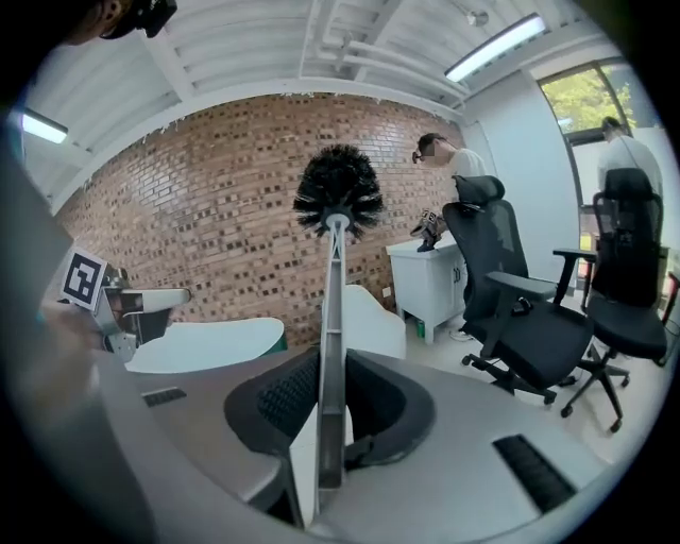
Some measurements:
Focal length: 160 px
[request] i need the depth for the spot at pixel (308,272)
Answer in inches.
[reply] 51.9 inches
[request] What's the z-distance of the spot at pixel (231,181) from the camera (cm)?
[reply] 105.4 centimetres
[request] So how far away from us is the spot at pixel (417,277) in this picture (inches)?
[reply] 47.0 inches
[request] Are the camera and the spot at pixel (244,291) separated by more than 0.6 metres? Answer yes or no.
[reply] yes
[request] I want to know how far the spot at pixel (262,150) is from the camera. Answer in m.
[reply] 1.081 metres
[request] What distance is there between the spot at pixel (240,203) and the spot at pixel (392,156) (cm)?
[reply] 147.0 centimetres
